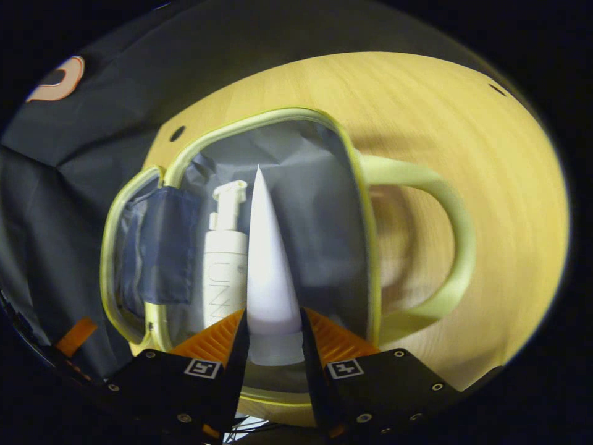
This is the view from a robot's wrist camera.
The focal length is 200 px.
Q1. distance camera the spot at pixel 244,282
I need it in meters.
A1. 0.168 metres

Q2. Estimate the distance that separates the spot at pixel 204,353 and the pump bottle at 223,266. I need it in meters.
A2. 0.101 metres

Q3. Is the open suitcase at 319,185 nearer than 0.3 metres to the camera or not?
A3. Yes

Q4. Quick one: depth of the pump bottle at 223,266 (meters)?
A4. 0.166 metres

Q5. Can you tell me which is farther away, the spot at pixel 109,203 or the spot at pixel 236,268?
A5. The spot at pixel 109,203

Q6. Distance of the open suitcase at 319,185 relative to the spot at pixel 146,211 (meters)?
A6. 0.285 metres

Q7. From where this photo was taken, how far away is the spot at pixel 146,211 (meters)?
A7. 0.266 metres

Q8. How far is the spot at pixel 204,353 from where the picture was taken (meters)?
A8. 0.073 metres

